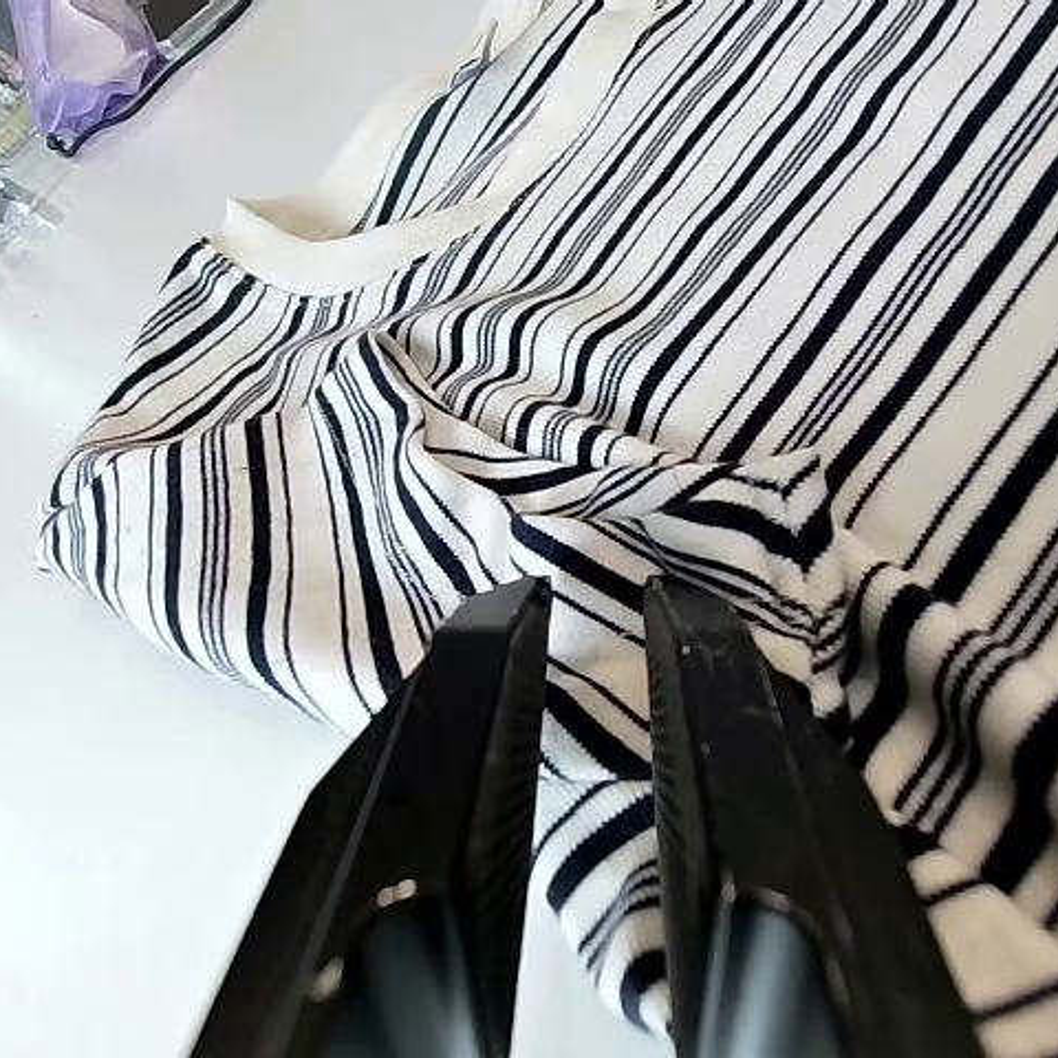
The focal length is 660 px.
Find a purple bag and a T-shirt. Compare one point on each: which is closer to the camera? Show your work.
Purple bag: pixel (91, 54), depth ≈ 48.3 cm
T-shirt: pixel (889, 325), depth ≈ 11.5 cm
Comparison: 11.5 < 48.3
Closer: T-shirt
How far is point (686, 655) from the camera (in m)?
0.07
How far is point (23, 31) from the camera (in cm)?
48.6
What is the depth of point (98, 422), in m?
0.19
